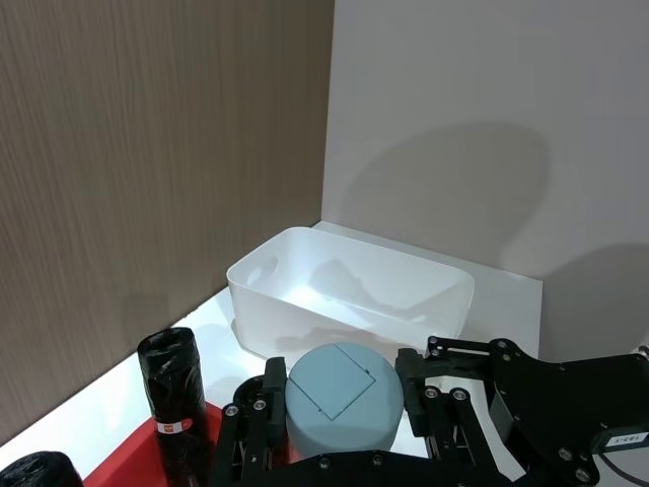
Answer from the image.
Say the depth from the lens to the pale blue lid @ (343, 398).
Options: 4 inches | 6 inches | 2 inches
6 inches
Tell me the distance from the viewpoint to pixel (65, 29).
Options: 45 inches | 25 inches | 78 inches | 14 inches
14 inches
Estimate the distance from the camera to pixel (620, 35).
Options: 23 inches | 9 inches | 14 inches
23 inches
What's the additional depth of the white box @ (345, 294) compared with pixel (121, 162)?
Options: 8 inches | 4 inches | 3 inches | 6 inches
8 inches
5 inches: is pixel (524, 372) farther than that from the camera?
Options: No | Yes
Yes
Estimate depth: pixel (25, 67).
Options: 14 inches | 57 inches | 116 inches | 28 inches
14 inches
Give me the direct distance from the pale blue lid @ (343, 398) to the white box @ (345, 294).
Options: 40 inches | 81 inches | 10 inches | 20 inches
20 inches
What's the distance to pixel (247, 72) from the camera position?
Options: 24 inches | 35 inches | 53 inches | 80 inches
24 inches
